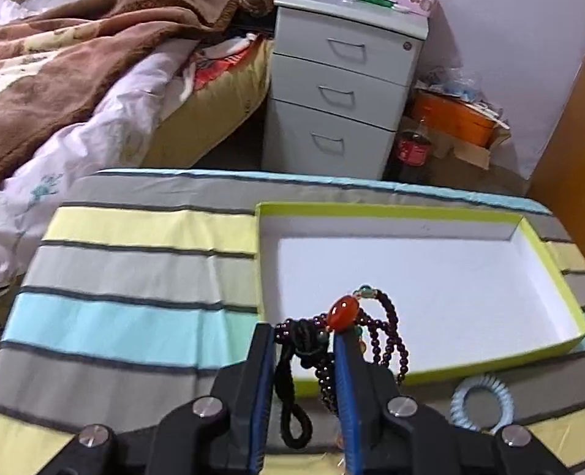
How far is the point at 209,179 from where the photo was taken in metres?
0.370

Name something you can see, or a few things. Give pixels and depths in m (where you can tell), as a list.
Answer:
- light-blue coil hair tie (483, 401)
- dark bead necklace (382, 337)
- striped cloth-covered table (137, 319): 0.249 m

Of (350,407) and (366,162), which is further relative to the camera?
(366,162)

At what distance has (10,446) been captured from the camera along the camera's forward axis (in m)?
0.161

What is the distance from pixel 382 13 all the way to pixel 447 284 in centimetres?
89.2

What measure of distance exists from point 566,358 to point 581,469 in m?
0.108

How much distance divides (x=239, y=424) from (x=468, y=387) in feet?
0.735

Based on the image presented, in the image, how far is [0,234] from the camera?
0.365 meters

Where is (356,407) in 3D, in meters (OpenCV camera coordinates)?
(0.014, 0.038, 0.077)

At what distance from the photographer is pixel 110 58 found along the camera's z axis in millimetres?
660

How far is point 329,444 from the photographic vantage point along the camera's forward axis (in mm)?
205

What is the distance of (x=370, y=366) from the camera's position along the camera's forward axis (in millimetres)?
93

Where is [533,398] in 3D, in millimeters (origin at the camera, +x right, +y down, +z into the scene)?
(190, 128, 235)

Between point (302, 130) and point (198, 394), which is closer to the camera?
point (198, 394)

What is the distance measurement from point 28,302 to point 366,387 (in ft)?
0.897

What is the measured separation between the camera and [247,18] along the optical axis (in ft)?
3.184

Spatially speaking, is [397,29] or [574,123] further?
[574,123]

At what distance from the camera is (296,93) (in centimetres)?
102.1
